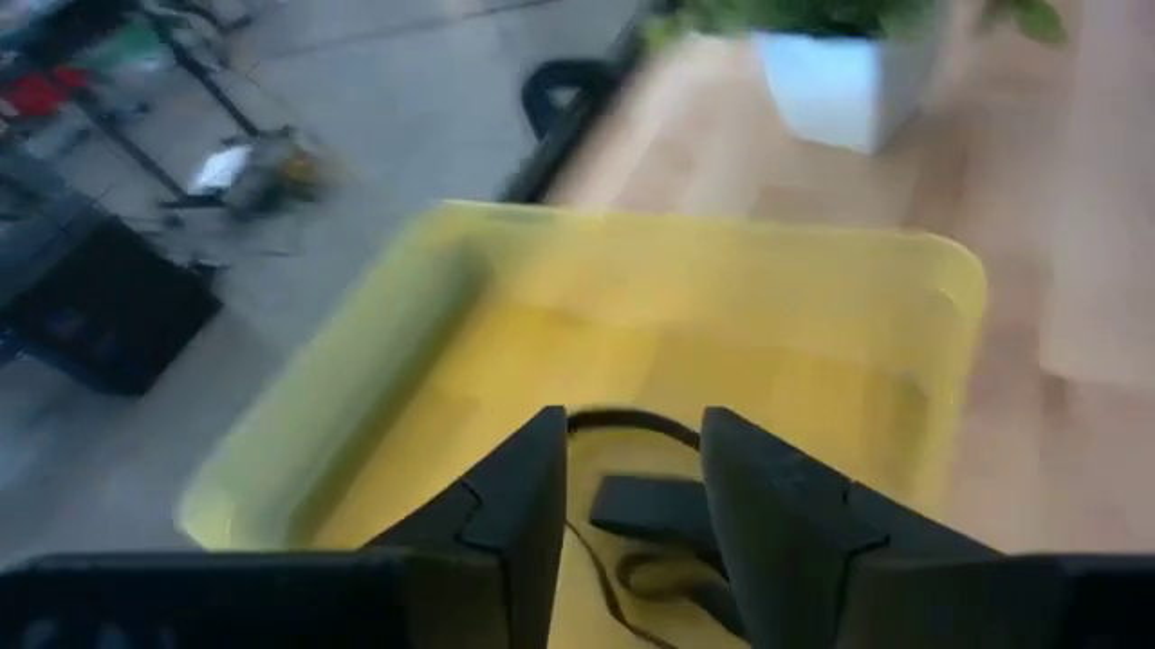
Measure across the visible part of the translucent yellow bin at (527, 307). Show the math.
Physical span ≈ 26.5 cm
Opposite edges: (274, 382), (974, 344)
Span in pixels = √((974 − 274)² + (382 − 344)²) = 701 px
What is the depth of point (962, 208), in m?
0.260
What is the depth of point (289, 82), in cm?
345.1
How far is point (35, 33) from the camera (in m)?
2.279
